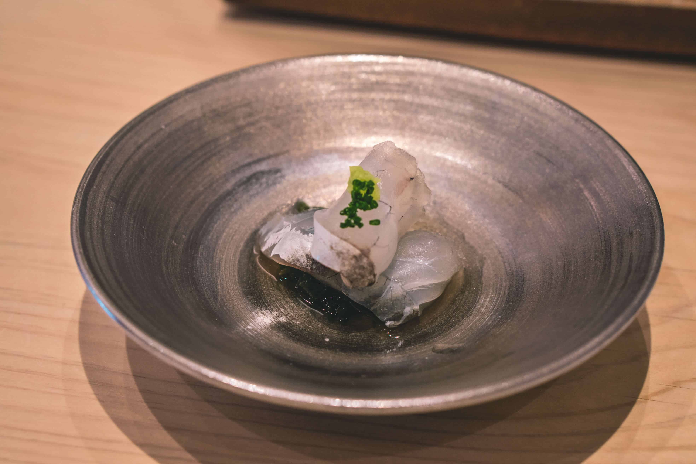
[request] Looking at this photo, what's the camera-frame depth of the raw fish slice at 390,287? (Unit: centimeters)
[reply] Looks like 21.9 cm.
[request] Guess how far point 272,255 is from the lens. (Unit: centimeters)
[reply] Maybe 23.3 cm.
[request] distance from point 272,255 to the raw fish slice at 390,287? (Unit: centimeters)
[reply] I'd say 3.8 cm.
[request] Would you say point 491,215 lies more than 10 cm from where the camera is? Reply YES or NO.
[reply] YES
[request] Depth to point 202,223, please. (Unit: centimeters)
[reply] Somewhere near 24.0 cm.
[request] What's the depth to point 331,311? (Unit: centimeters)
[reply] About 22.2 cm from the camera.
